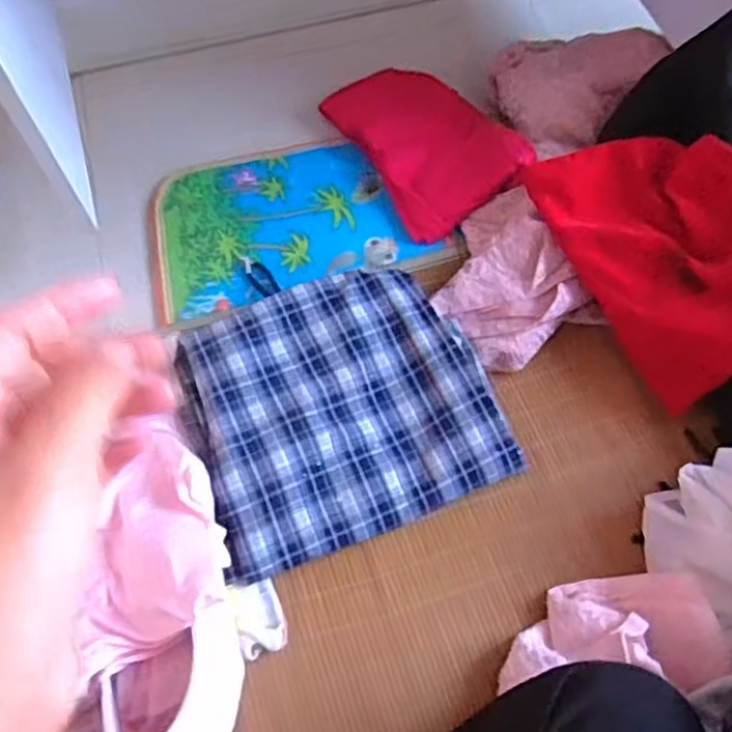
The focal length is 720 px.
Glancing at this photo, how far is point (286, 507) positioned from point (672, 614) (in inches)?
12.45

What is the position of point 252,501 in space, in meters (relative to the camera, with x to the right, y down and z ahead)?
(-0.094, 0.112, 0.591)

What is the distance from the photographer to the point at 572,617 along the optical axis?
0.567 m

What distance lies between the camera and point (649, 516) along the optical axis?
1.990 feet

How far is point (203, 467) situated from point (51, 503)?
0.429m

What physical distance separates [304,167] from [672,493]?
20.44 inches

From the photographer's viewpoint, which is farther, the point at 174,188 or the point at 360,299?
the point at 174,188

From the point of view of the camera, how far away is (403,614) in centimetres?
59.6

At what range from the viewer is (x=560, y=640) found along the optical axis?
0.565 m

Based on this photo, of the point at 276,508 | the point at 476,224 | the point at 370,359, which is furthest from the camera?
the point at 476,224

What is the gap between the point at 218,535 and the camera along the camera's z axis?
1.884 ft

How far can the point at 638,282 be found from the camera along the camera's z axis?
0.653m

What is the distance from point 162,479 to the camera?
2.024 feet

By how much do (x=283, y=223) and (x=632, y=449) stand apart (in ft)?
1.414

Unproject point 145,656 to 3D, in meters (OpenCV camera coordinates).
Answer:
(-0.172, 0.227, 0.553)

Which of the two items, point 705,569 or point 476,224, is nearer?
point 705,569

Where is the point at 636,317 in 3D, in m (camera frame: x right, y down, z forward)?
(0.248, -0.044, 0.663)

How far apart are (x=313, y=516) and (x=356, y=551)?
0.053 m

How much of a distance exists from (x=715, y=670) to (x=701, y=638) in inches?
0.92

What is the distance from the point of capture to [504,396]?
0.686 meters

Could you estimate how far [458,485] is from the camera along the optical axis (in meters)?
0.625

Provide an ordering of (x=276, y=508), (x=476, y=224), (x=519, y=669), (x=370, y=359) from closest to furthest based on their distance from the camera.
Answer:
1. (x=519, y=669)
2. (x=276, y=508)
3. (x=370, y=359)
4. (x=476, y=224)

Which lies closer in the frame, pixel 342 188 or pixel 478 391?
pixel 478 391
